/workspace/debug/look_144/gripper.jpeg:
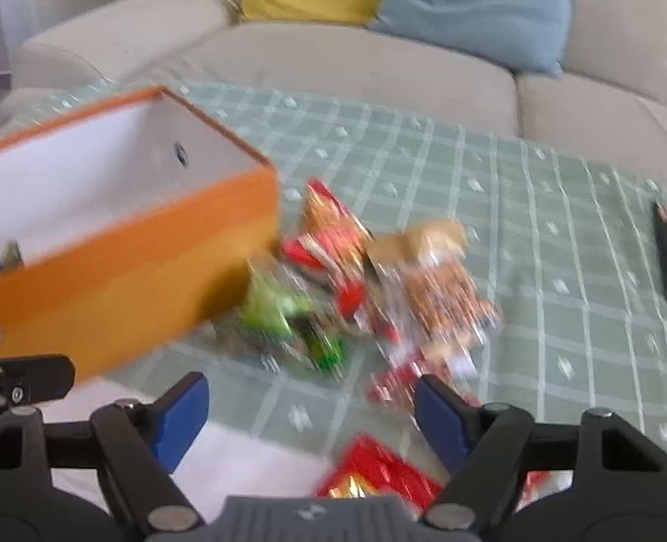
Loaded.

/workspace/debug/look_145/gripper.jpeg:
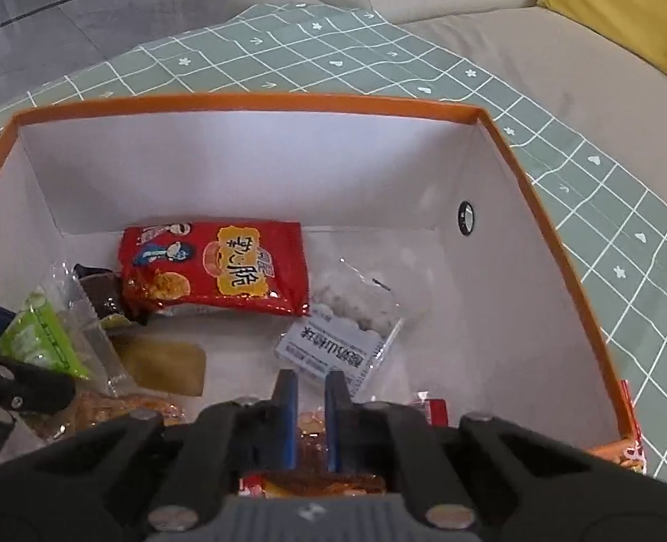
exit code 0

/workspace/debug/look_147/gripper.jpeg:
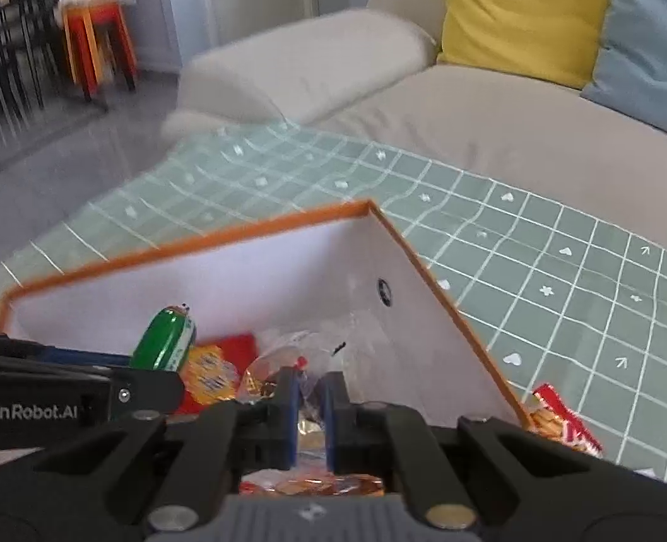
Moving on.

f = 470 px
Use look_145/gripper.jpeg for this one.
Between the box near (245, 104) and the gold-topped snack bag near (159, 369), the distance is 5.9 in.
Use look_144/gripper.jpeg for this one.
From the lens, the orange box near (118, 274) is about 10.8 in away.
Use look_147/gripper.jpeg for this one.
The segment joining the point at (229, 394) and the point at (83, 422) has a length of 8.1 in.
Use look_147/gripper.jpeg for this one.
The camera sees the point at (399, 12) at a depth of 43.4 in.
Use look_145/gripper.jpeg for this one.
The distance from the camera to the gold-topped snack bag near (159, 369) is 9.0 in.
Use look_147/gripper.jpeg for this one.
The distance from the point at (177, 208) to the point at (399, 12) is 34.8 in.
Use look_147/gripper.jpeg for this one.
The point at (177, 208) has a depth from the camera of 22.2 in.
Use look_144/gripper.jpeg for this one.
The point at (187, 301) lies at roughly 13.0 in from the camera.
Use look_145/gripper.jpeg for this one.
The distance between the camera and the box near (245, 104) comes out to 9.8 in.
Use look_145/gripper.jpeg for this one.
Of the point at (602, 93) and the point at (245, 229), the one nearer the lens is the point at (245, 229).
